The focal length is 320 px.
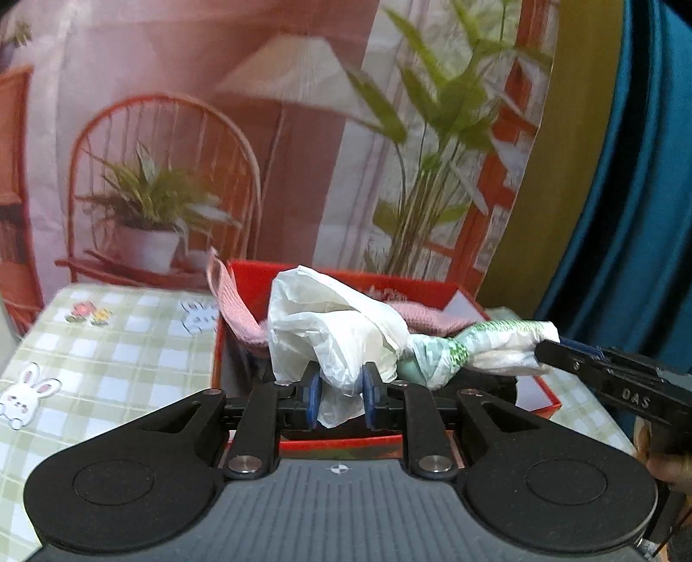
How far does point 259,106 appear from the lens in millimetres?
460

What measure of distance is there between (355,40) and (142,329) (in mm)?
563

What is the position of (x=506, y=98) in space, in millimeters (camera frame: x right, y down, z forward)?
(329, -382, 489)

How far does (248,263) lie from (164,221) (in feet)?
0.992

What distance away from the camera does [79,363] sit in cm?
30.3

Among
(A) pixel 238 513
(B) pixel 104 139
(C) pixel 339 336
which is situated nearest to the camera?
(A) pixel 238 513

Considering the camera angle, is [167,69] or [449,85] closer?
[167,69]

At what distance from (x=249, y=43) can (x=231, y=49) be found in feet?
0.104

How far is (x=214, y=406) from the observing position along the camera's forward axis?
8.4 centimetres

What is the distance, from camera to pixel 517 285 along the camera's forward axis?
756 millimetres

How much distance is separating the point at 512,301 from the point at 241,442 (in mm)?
862

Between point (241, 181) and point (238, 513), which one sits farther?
point (241, 181)

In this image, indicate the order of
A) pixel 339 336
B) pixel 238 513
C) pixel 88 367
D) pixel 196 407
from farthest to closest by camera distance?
1. pixel 88 367
2. pixel 339 336
3. pixel 196 407
4. pixel 238 513

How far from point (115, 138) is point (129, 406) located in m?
0.465

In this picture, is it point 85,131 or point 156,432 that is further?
point 85,131

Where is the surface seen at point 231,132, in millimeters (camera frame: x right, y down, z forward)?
(-183, -268, 476)

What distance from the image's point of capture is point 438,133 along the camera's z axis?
522 millimetres

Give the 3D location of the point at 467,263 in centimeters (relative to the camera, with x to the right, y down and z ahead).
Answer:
(28.2, -6.1, 67.4)

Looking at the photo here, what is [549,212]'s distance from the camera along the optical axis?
657 mm

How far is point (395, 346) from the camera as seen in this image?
160mm

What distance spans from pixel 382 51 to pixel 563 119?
456 millimetres

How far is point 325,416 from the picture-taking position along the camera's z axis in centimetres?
14.1

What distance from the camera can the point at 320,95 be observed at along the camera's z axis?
0.464m
